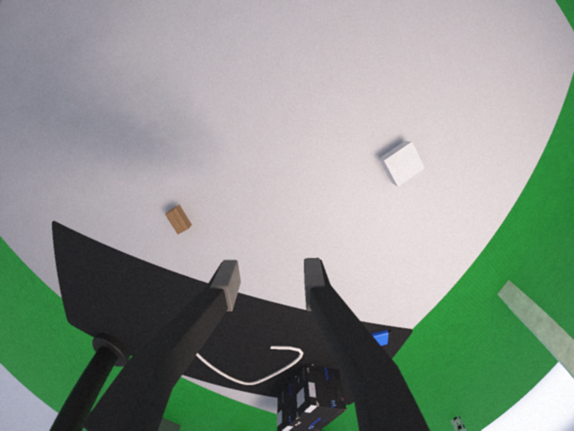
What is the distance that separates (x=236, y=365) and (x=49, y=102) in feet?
1.869

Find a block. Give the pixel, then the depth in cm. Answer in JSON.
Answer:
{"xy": [178, 219], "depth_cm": 31.2}

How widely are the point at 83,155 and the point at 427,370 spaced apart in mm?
2021

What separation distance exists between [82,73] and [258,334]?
1.634 ft

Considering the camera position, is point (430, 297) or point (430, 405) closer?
point (430, 297)

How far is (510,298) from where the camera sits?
106.5cm

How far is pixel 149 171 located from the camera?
30.8 centimetres

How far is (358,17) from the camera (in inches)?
9.74

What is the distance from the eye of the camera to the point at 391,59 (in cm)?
26.5

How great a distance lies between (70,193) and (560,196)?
2.169 meters

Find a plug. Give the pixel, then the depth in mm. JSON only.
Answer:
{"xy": [383, 337], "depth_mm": 395}

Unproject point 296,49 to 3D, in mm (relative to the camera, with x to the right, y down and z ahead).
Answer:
(11, -195, 263)

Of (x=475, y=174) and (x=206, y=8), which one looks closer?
(x=206, y=8)

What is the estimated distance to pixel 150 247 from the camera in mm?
344

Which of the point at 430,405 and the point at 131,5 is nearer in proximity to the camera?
the point at 131,5

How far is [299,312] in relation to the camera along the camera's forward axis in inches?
15.05

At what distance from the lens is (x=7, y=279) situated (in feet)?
3.720

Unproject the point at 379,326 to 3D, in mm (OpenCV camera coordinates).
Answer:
(159, 189, 398)

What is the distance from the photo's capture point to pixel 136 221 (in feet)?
1.084

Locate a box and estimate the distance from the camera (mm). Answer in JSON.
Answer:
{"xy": [311, 400], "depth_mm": 345}
